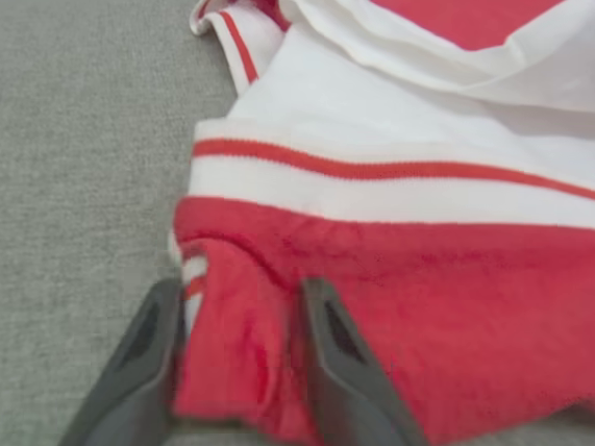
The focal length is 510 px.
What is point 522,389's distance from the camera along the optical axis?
0.305 ft

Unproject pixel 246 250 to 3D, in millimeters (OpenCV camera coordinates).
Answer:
(-10, 6, 104)

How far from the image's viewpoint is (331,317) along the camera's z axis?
0.091 meters

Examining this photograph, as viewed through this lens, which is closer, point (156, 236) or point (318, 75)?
point (156, 236)

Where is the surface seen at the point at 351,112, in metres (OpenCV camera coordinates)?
(0.013, -0.027, 0.130)

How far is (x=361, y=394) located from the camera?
0.075 m

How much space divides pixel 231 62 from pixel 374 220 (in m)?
0.080

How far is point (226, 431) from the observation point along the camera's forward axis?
0.088m

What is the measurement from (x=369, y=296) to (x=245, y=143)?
41mm

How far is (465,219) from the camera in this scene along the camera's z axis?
10.7 centimetres

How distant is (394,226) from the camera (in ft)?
0.344

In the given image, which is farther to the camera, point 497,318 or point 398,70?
point 398,70

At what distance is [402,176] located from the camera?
0.363 feet

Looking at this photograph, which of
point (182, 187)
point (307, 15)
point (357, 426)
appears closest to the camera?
point (357, 426)

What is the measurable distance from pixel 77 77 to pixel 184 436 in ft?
0.405

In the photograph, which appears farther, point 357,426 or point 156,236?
point 156,236

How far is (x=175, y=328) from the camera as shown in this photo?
3.46 inches

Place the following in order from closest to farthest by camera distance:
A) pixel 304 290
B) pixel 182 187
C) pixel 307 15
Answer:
pixel 304 290, pixel 182 187, pixel 307 15

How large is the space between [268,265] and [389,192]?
29 millimetres

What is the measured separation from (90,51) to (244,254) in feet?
0.372

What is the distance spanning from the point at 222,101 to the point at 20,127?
58 mm

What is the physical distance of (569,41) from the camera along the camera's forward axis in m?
0.132

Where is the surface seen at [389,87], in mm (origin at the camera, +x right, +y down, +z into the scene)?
(24, -36, 141)
